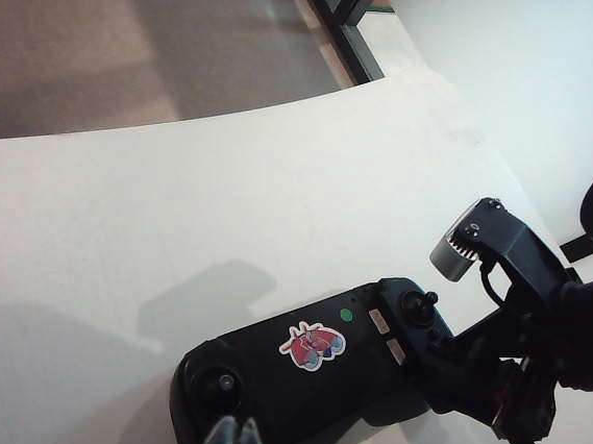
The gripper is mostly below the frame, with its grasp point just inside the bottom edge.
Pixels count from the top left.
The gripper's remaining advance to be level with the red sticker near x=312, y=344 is 0.195 m.
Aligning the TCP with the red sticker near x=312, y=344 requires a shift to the right.
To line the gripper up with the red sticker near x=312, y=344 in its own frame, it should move 0.028 m right and 0.139 m down.
